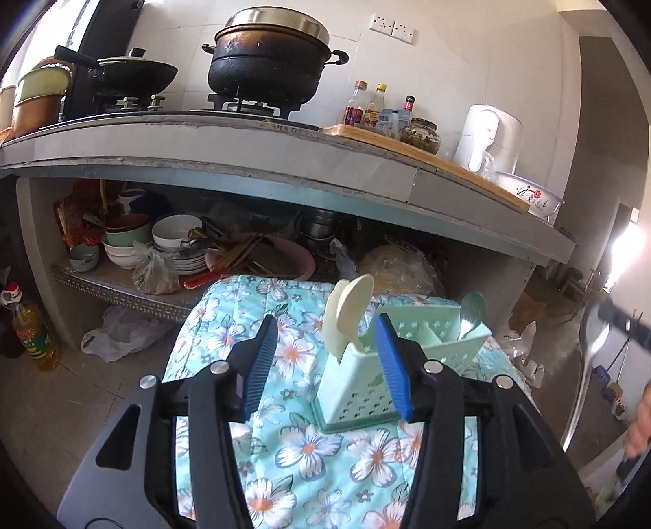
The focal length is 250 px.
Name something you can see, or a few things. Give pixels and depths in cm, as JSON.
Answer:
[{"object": "black pot", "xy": [269, 61], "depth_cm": 36.9}, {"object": "metal spoon", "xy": [471, 314], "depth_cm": 26.4}, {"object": "concrete counter", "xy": [285, 171], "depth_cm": 32.0}, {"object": "mint green caddy", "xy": [358, 395], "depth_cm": 21.5}, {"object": "white kettle", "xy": [486, 138], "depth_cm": 59.2}, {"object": "flowered cloth", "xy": [301, 448], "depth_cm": 20.8}]

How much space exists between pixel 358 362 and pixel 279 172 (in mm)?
256

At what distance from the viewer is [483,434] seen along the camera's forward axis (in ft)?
0.18

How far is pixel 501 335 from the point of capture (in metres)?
0.71

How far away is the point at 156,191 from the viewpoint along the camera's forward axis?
815 mm

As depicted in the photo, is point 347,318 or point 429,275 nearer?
point 347,318

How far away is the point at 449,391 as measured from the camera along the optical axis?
0.06 m

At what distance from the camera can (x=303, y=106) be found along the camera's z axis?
0.75 m

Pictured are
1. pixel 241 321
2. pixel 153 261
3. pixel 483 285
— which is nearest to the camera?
pixel 241 321

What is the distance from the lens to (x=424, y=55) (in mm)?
672

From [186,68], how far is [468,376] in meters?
1.22

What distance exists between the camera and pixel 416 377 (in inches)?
2.92

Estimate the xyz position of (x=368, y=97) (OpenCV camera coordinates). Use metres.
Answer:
(0.141, -0.552, 0.723)

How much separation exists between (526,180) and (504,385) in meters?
0.59

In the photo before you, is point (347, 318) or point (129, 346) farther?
point (129, 346)

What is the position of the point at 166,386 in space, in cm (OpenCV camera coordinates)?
(-5.7, 4.5, 6.7)

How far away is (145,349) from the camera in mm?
697

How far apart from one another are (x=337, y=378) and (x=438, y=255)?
2.439 ft
